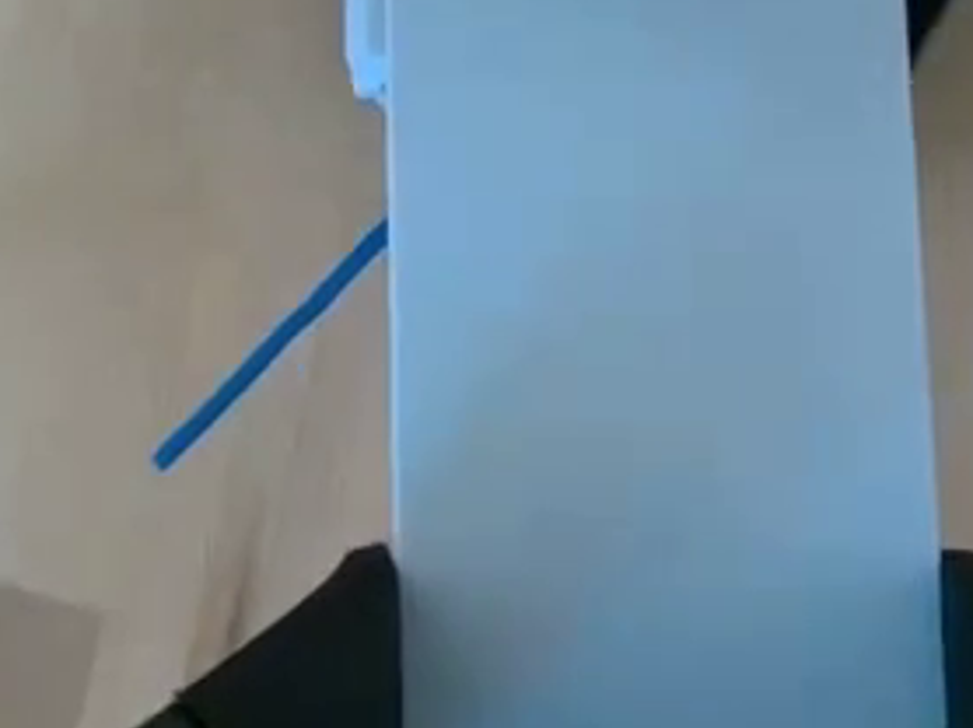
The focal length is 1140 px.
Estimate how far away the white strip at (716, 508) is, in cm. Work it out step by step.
Real size ≈ 4.6 cm
Edge pixels: (397, 519), (933, 501)
Size in pixels = √((933 − 397)² + (519 − 501)²) = 536 px
Depth = focal length × real size / size in pixels = 1140 × 4.6 / 536 = 9.8 cm
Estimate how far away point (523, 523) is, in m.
0.096
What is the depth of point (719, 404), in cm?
9.7
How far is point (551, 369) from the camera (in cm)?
9.8
